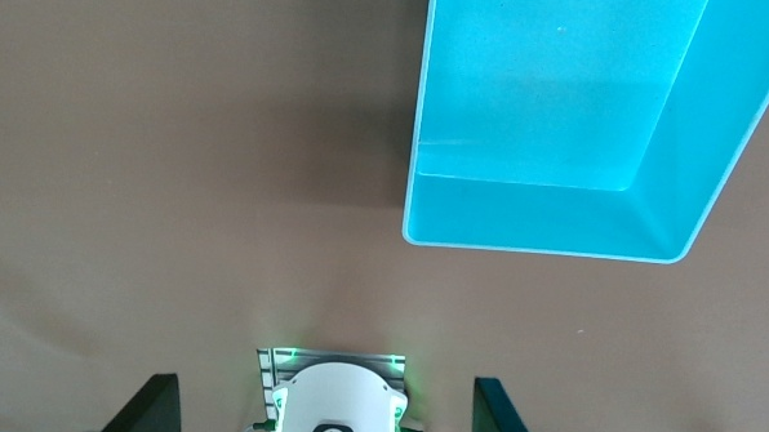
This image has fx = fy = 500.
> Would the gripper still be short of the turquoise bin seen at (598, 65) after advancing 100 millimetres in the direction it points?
Yes
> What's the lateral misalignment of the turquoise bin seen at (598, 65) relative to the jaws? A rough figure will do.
Right: 215 millimetres
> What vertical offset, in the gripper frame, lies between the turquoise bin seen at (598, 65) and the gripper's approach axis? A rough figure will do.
Up: 152 millimetres
